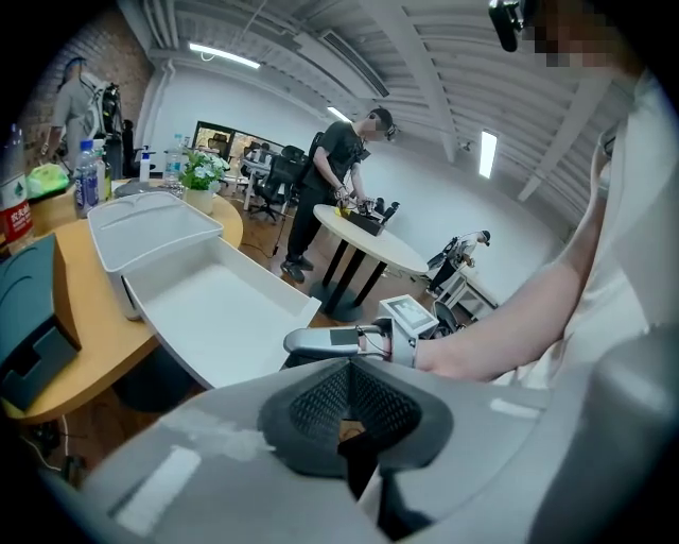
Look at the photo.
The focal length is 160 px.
Would you say pixel column 435, row 228 or pixel column 371, row 250 is farther from the camera? Answer: pixel column 435, row 228
If I'm looking through this camera, how far away is pixel column 343, row 288? Measure in m. Answer: 1.21
Report the depth value at pixel column 338, row 173. Measure in m. Answer: 1.16
What distance is there between pixel column 371, row 250 and pixel column 384, row 283? Measure in m. Answer: 1.62
